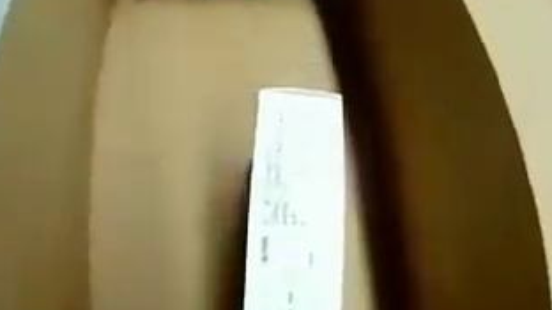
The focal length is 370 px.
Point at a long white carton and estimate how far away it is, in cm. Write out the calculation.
Pixel: (289, 273)
Endpoints: (245, 280), (342, 287)
Size in the image = √((342 - 245)² + (287 - 280)²) = 97 px
Physical size ≈ 2.8 cm
Distance from the camera = focal length · physical size / size in the image = 370 · 2.8 / 97 = 10.7 cm
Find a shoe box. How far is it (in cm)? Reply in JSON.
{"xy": [32, 202], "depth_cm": 11.5}
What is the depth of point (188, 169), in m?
0.178
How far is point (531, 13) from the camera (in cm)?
13.2
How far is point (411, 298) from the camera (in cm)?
16.5
